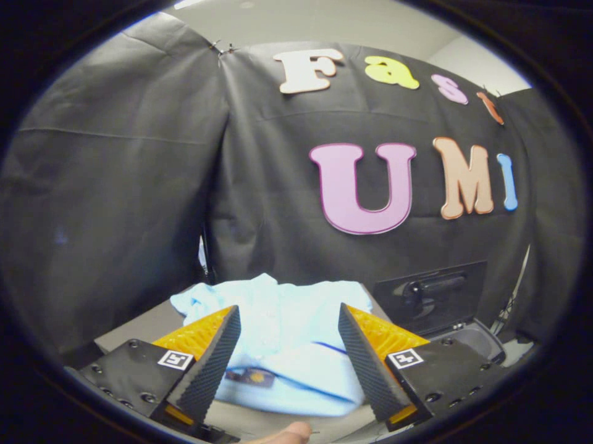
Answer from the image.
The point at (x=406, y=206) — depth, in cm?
The point at (x=406, y=206) sits about 54.7 centimetres away.
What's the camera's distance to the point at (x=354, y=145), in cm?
That's 54.2 centimetres.
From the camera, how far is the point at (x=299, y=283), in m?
Maybe 0.618 metres.
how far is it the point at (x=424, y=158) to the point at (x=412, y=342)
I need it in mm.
Best guess: 635 millimetres.
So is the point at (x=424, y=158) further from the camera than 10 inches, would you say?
yes
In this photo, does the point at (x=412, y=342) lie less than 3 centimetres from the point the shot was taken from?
no
